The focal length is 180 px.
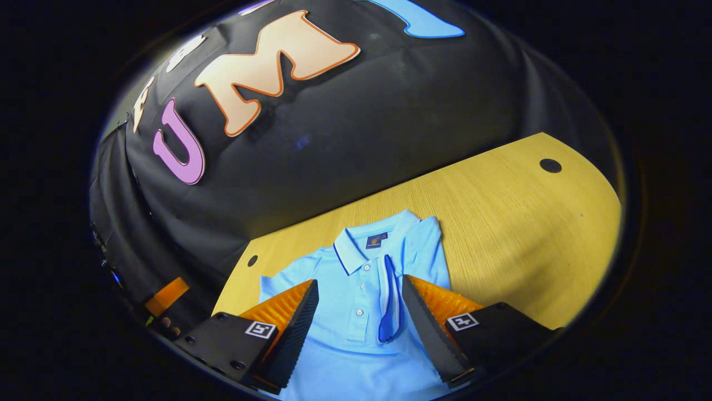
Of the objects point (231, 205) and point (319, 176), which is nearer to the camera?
point (319, 176)

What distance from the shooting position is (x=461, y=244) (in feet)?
0.720

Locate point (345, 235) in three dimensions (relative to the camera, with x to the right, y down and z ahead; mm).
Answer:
(-21, 68, 342)

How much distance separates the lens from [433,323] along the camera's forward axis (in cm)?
7.0

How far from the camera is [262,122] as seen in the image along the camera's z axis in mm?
306

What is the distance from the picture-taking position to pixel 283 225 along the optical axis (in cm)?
51.7

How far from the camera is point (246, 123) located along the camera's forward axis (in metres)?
0.300

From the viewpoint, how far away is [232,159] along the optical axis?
0.365 meters

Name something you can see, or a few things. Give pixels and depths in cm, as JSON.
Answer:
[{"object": "bench", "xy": [501, 223], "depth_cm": 20.1}]

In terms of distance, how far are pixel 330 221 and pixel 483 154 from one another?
429 mm

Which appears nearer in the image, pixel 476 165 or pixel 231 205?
pixel 476 165

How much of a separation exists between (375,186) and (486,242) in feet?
0.932

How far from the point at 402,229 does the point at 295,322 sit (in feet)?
0.771

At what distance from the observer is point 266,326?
0.062 m

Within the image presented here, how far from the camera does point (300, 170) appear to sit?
1.282ft

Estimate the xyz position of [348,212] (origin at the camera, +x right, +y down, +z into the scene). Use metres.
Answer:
(-0.019, 0.021, 0.430)

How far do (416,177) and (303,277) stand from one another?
0.355 m

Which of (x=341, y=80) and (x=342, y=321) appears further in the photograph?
(x=341, y=80)
